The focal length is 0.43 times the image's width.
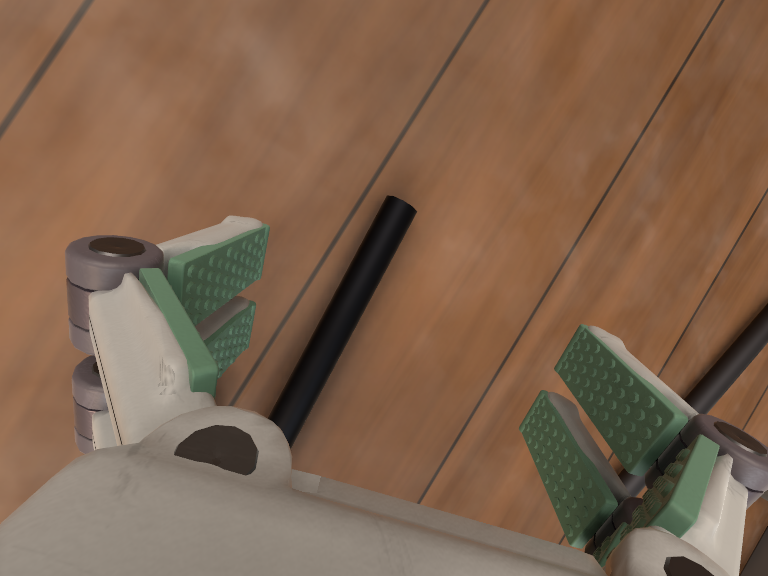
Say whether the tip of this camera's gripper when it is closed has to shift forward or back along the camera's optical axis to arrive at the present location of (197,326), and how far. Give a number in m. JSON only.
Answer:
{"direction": "back", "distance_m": 0.025}

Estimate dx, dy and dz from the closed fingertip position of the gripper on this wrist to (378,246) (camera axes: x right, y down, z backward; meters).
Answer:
(-0.011, -0.037, -0.036)

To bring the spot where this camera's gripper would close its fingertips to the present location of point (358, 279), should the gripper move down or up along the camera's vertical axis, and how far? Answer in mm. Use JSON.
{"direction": "up", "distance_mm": 22}

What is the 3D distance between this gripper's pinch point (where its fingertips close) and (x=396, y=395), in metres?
0.083

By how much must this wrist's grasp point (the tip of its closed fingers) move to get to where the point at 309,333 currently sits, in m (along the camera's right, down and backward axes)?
(-0.047, 0.006, -0.050)

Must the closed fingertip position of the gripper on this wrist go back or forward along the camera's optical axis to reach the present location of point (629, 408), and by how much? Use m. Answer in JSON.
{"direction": "back", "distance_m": 0.037}

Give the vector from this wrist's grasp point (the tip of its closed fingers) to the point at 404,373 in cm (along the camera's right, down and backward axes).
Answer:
(0.4, 3.2, -6.9)

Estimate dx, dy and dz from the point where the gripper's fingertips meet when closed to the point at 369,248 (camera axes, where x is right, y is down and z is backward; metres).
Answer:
(-0.015, -0.037, -0.037)

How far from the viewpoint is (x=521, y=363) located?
22.0 cm

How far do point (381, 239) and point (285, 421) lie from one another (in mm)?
98

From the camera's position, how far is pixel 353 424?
0.192 meters

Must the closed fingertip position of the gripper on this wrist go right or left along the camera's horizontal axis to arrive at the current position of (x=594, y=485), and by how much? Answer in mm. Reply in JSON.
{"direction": "right", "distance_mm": 50}

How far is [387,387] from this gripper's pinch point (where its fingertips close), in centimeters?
7.8

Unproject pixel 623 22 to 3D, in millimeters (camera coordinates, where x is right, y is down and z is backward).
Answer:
(144, -159, -205)

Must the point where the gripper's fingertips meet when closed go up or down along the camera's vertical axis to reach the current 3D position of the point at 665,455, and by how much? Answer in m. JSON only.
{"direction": "down", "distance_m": 0.023}

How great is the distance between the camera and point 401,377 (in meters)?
0.197

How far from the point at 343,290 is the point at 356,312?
0.012 metres

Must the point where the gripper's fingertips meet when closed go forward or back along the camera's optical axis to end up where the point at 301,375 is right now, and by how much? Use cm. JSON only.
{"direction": "forward", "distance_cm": 3.6}

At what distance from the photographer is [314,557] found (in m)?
0.028
